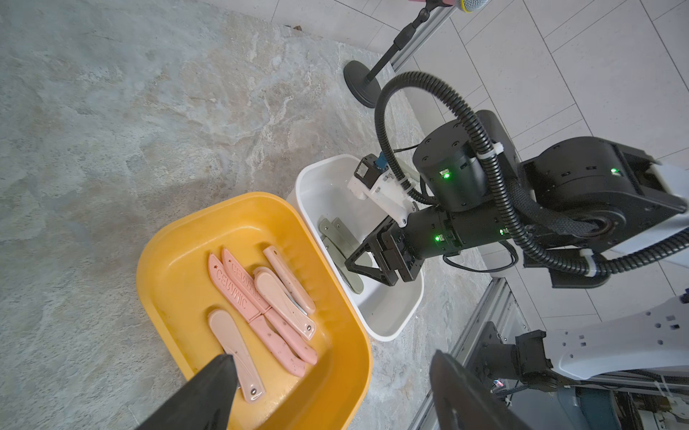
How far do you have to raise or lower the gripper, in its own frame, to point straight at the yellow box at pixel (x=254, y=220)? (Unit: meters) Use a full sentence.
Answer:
For the arm to point straight at the yellow box at pixel (x=254, y=220), its up/down shift in the gripper frame is 0.045 m down.
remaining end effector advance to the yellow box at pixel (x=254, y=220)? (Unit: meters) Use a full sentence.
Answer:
Along the tool axis, the yellow box at pixel (x=254, y=220) sits beyond the tool tip by 0.205 m.
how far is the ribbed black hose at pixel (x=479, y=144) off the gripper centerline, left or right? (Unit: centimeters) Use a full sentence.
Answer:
Lining my fingers up with the ribbed black hose at pixel (x=479, y=144) takes a sideways move of 10.1 cm right.
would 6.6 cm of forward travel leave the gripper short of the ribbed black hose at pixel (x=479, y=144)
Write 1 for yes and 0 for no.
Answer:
1
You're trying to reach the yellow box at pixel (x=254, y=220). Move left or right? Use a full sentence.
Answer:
To bring the tool in line with the yellow box at pixel (x=254, y=220), nudge it left.
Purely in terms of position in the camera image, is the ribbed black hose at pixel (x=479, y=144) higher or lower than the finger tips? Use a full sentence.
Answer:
The ribbed black hose at pixel (x=479, y=144) is higher in the camera image.
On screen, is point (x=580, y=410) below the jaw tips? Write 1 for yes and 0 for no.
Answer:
1.
